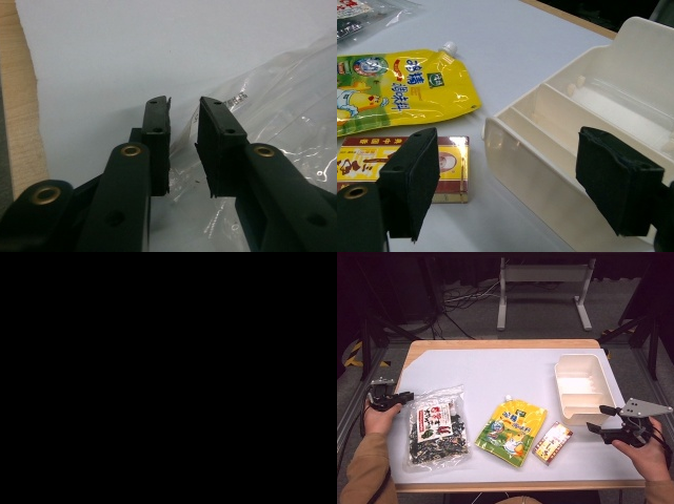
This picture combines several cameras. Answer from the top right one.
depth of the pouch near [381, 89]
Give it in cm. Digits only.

26.4

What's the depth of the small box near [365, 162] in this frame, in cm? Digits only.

19.4

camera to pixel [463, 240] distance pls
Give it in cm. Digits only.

18.4

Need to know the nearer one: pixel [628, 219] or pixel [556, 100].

pixel [628, 219]

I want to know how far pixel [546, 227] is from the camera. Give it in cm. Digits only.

19.8

